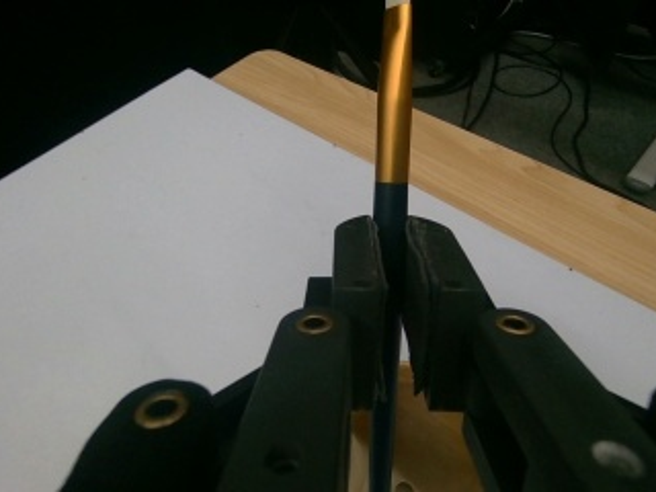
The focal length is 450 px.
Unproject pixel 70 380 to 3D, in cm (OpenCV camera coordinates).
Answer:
(-15.0, 7.9, 26.9)

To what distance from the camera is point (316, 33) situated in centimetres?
142.2

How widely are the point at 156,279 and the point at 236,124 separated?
0.540 feet

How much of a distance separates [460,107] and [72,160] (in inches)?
51.85

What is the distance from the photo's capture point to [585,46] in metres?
1.40

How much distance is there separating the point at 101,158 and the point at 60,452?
24.2cm

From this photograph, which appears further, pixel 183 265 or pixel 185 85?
pixel 185 85

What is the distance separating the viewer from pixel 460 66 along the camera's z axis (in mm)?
1539

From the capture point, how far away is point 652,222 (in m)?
0.31

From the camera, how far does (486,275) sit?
0.28 meters

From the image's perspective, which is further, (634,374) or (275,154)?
(275,154)

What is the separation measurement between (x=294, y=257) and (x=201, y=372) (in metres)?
0.09

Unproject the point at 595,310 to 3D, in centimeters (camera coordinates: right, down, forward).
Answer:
(15.7, 3.8, 25.2)

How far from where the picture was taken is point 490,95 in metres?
1.48

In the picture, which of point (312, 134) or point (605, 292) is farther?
point (312, 134)

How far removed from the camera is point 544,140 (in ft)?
4.36

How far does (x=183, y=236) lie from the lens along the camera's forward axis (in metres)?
0.33
